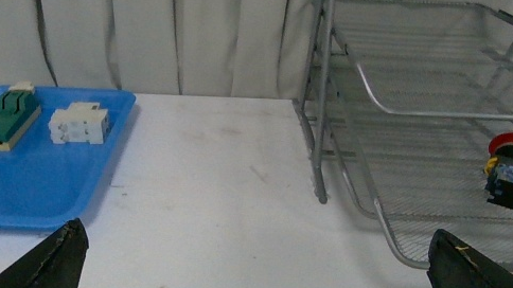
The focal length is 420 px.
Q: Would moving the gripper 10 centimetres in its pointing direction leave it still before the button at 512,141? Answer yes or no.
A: yes
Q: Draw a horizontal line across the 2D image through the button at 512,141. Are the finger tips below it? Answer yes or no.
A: yes
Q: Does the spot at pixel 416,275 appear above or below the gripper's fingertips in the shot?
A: below
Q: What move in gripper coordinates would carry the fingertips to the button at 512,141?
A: 11.1 inches to the right / 5.4 inches down / 10.7 inches forward
